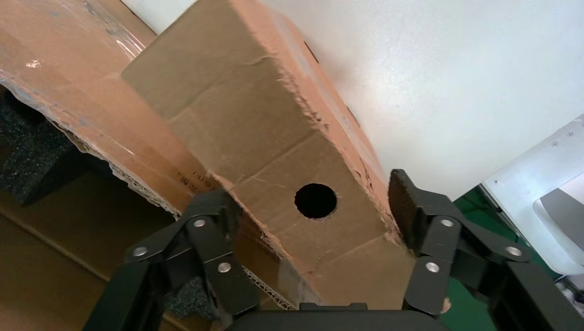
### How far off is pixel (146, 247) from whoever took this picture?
10.2 centimetres

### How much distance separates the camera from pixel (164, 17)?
22.9 centimetres

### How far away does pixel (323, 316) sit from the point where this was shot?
7.3 centimetres

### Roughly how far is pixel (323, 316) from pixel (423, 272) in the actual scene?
3.5 centimetres

